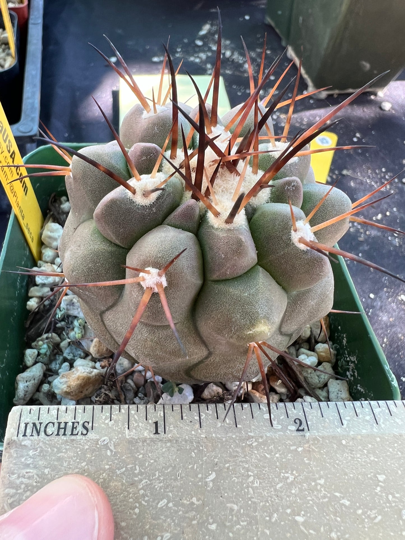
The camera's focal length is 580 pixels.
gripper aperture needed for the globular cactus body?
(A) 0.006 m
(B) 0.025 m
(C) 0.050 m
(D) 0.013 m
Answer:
C
